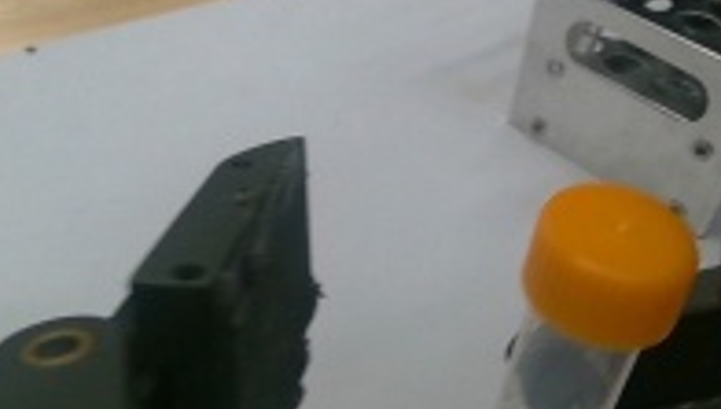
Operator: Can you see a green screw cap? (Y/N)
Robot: N
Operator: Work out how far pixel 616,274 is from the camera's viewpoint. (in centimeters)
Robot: around 9.2 cm
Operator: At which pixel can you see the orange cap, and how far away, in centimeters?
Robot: 612,263, 9.3 cm
